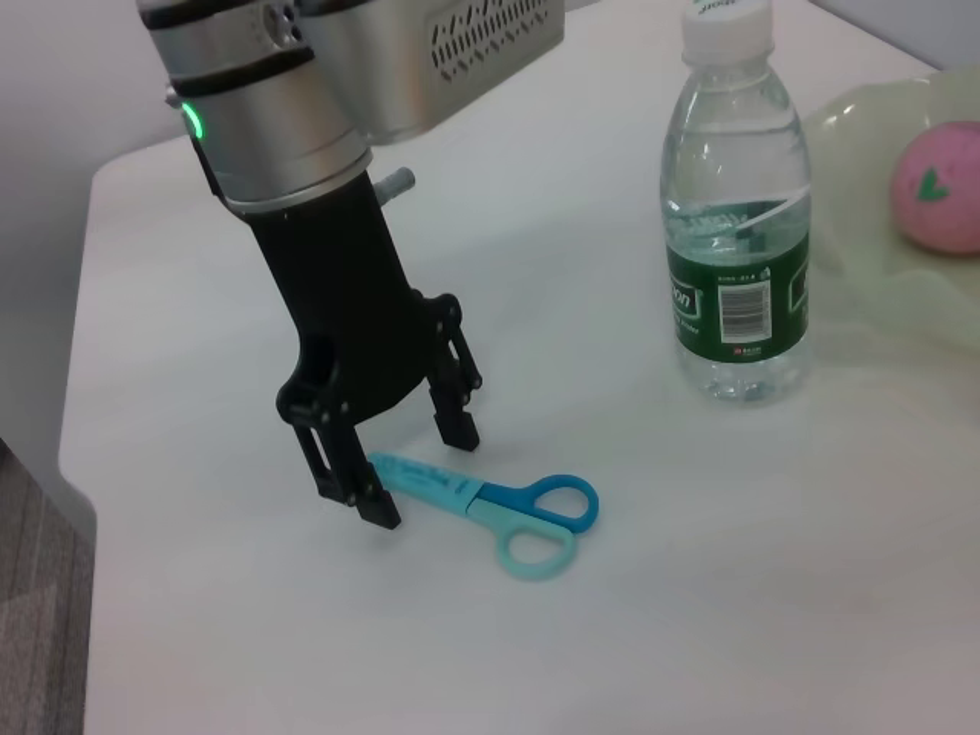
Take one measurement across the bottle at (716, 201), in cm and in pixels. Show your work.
Physical size ≈ 5.7 cm
Endpoints: (662, 201), (809, 201)
Size in the image = 809 − 662 = 147 px
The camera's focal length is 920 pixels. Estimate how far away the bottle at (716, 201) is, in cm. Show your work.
Depth = focal length × physical size ÷ size in the image = 920 × 5.7 ÷ 147 = 35.7 cm
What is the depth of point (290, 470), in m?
0.464
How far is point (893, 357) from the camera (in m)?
0.437
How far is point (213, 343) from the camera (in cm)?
56.5
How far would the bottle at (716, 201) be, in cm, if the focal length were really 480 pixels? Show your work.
Depth = focal length × physical size ÷ size in the image = 480 × 5.7 ÷ 147 = 18.6 cm
